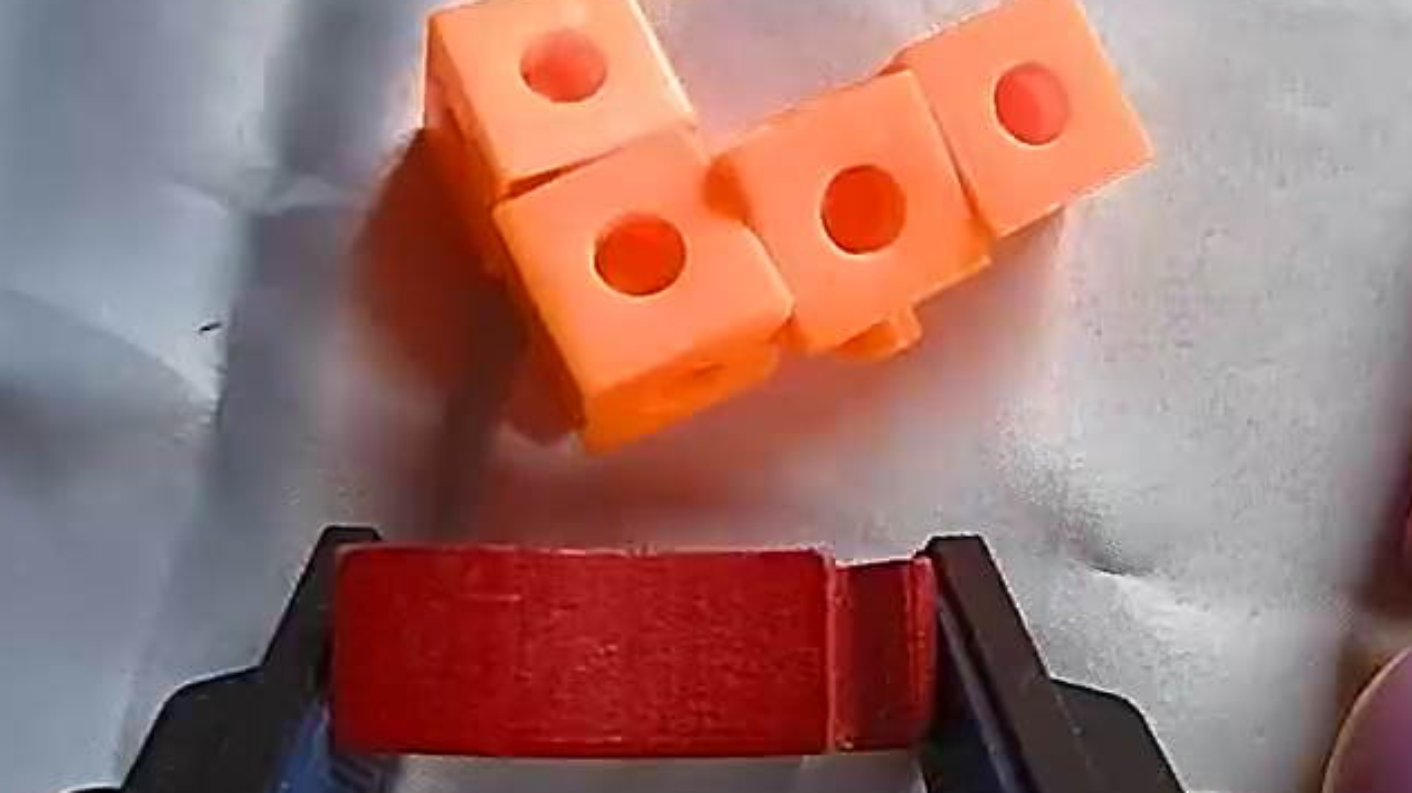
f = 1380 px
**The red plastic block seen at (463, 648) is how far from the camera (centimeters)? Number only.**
9.6

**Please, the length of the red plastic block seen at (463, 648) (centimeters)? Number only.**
4.6

